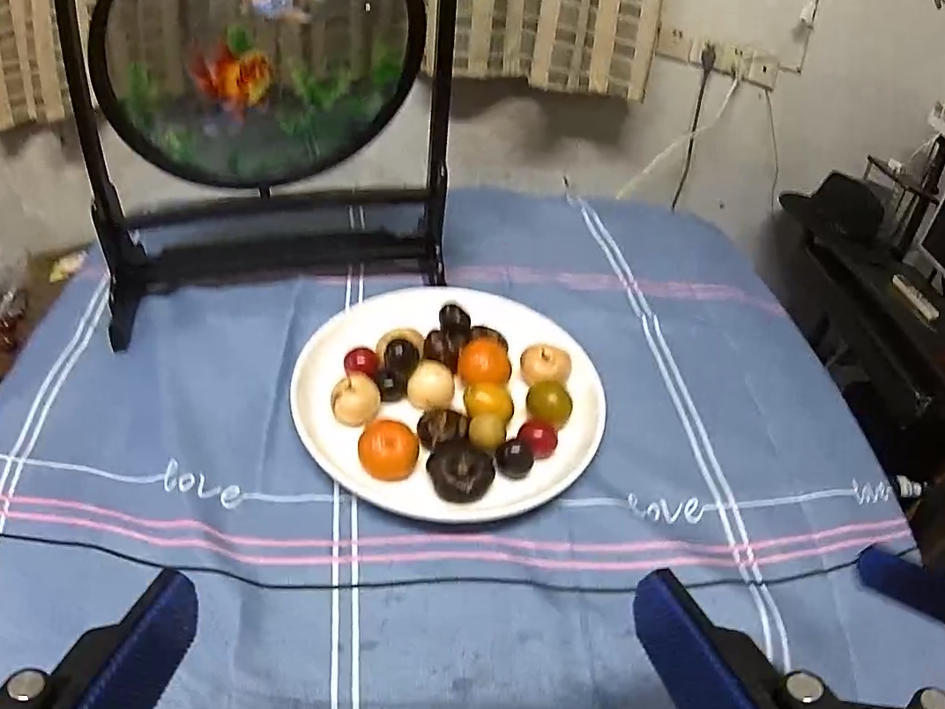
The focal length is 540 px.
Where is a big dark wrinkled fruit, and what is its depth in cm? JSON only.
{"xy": [459, 473], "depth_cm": 38.4}
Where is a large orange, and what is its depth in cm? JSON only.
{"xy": [386, 444], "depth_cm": 38.6}
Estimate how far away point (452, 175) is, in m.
1.154
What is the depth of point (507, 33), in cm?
85.0
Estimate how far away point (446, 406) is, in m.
0.438
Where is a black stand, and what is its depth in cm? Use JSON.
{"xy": [137, 273], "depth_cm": 52.5}
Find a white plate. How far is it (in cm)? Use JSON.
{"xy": [332, 444], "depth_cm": 41.5}
